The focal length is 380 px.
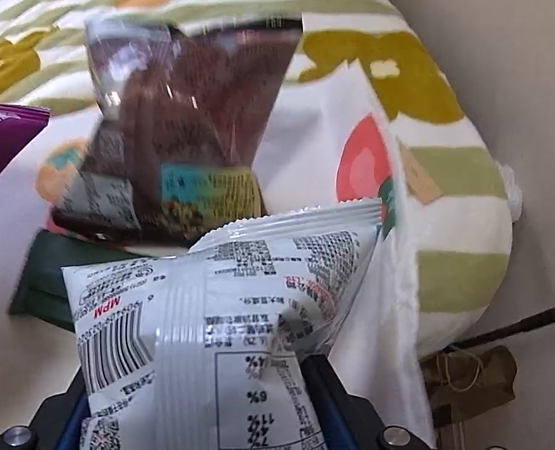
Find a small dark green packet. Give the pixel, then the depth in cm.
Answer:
[45,285], 15.9 cm

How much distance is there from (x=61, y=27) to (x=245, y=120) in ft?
2.29

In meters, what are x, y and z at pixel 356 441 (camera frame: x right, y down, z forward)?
(0.020, 0.048, 0.074)

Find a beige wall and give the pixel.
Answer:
(539,35)

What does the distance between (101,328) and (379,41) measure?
65.1 centimetres

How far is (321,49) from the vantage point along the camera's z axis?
0.56m

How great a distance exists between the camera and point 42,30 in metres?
0.59

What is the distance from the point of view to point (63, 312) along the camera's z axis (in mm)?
154

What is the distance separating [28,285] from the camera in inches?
6.25

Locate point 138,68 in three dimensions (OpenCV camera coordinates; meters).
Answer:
(-0.054, -0.066, 0.138)

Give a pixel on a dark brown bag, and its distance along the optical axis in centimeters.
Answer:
[185, 120], 14.1 centimeters

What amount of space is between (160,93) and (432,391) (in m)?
0.64

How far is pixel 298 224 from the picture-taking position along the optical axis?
0.373 ft

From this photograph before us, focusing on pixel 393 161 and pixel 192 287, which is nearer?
pixel 192 287

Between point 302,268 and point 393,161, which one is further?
point 393,161

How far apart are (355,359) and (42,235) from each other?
0.17 metres

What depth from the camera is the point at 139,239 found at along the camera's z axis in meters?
0.18

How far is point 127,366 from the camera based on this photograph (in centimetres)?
7.5

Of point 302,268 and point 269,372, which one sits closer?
point 269,372

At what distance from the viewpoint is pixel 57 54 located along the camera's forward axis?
544 millimetres
